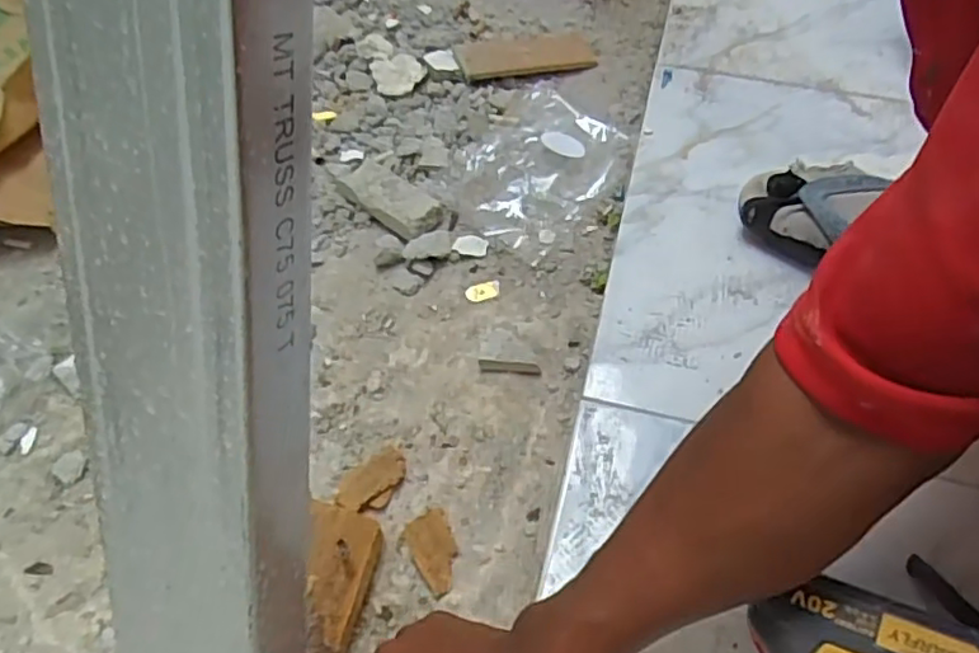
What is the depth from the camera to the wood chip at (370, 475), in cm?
49.6
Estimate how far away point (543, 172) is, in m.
0.669
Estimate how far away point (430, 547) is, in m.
0.464
